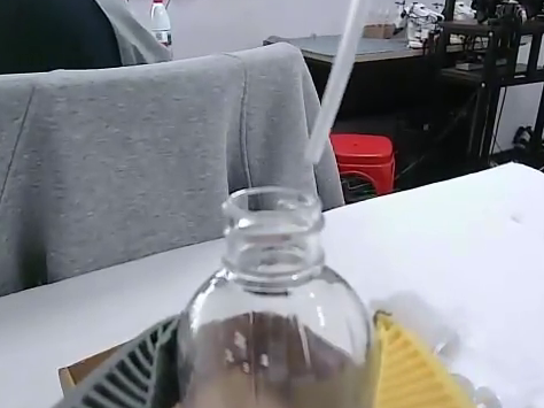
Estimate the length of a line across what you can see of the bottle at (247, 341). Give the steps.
Actual span: about 4.2 cm
Endpoints: (178, 341), (371, 341)
Span in pixels = 371 - 178 = 193 px
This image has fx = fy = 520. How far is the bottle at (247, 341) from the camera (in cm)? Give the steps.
Distance from the camera = focal length * actual span / span in pixels = 520 * 4.2 / 193 = 11.3 cm
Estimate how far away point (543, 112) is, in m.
2.066
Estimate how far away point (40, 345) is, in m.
0.421
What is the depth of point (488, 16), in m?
1.793
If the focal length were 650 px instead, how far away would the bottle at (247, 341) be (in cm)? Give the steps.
Distance from the camera = focal length * actual span / span in pixels = 650 * 4.2 / 193 = 14.1 cm
